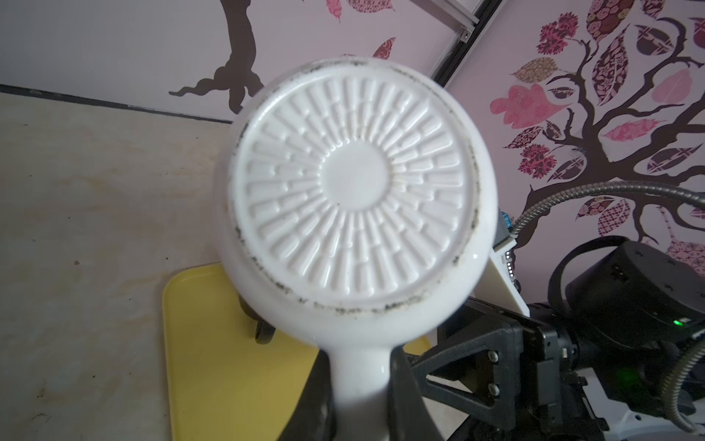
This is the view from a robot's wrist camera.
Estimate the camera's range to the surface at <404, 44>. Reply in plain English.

The estimated depth of the surface at <404, 44> from the camera is 72.4 centimeters.

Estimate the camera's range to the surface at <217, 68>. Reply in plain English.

The estimated depth of the surface at <217, 68> from the camera is 55.0 centimeters.

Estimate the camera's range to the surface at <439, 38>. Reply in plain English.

The estimated depth of the surface at <439, 38> from the camera is 76.8 centimeters.

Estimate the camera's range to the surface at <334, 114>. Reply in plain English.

The estimated depth of the surface at <334, 114> from the camera is 8.6 centimeters.

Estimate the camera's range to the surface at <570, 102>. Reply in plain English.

The estimated depth of the surface at <570, 102> from the camera is 59.2 centimeters.

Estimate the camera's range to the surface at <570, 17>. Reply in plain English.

The estimated depth of the surface at <570, 17> from the camera is 58.3 centimeters.

